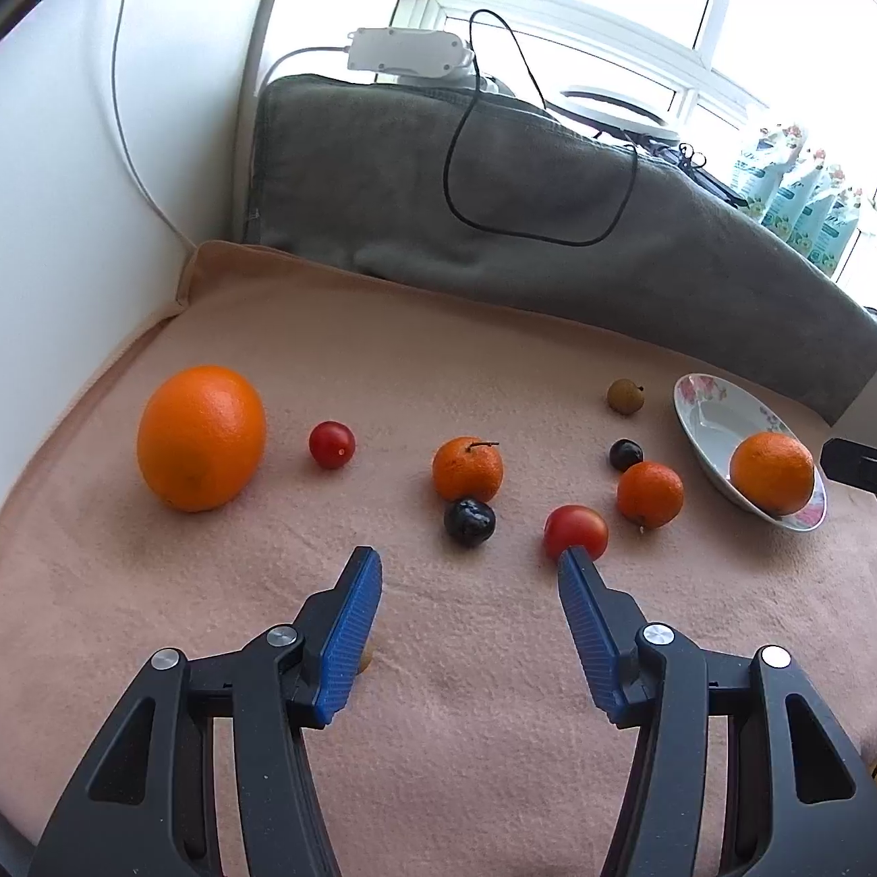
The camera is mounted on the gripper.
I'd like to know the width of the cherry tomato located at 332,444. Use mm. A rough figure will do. ~25 millimeters
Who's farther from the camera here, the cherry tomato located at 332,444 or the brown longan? the brown longan
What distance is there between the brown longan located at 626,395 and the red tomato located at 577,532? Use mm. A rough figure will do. ~156 millimeters
